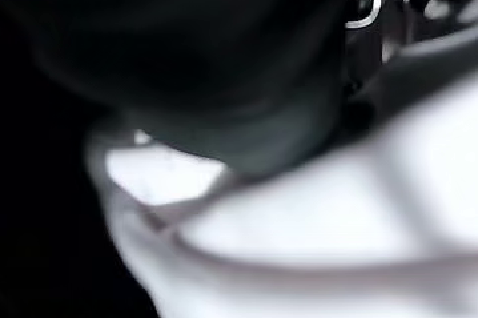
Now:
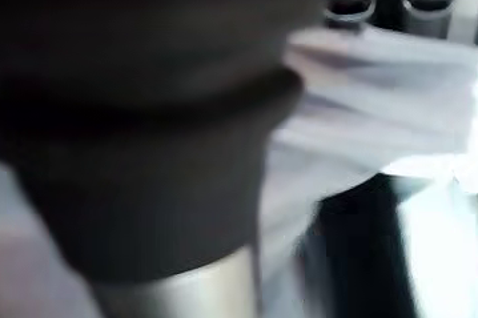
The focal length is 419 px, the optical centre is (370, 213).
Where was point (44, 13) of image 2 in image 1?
on the gripper
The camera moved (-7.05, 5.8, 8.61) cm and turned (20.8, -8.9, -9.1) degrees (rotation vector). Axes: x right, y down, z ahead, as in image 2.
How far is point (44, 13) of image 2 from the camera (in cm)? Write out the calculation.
In image 1: it moves with the camera, so can't triangulate
Depth: about 4.3 cm
